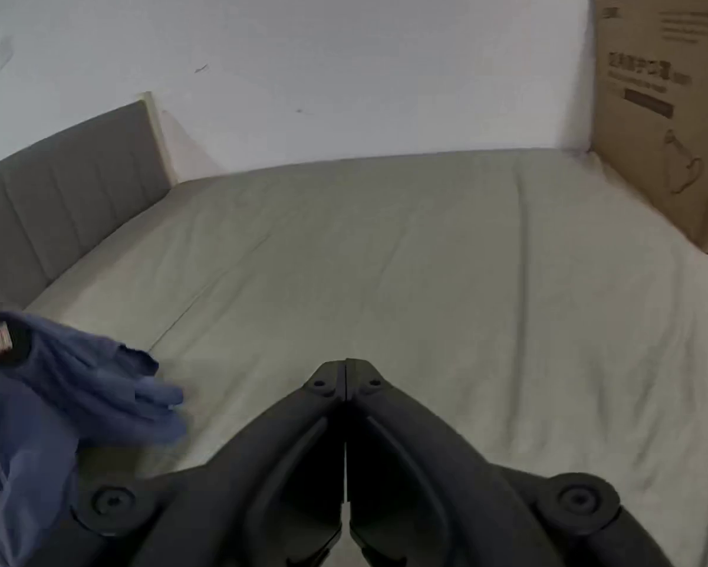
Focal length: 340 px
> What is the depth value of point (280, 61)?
about 0.851 metres
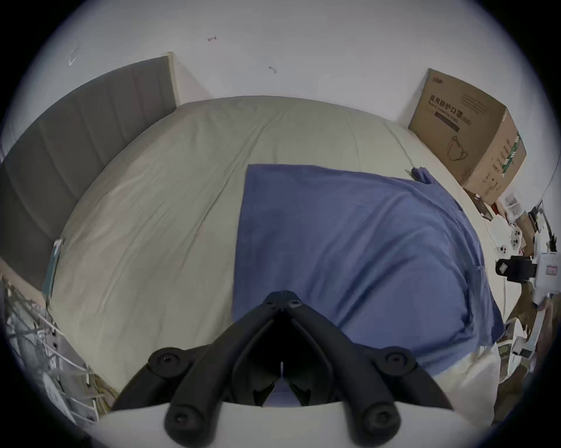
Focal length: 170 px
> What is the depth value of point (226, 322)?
about 0.164 metres
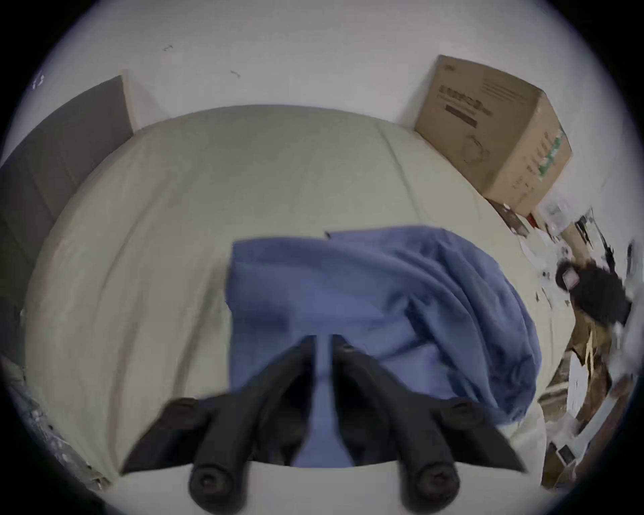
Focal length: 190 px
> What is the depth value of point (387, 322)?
about 0.193 metres
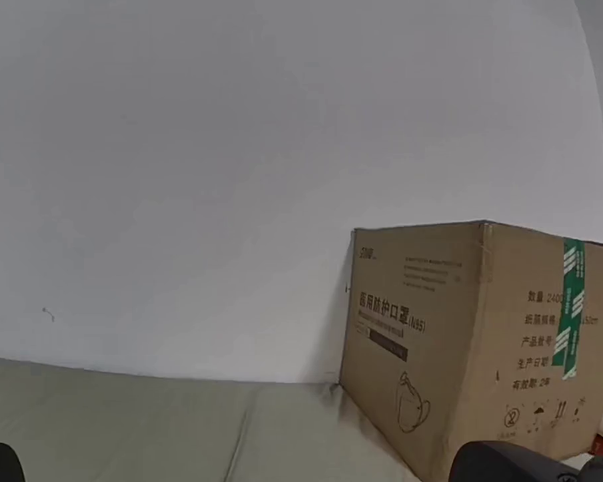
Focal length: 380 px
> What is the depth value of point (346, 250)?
about 1.184 metres
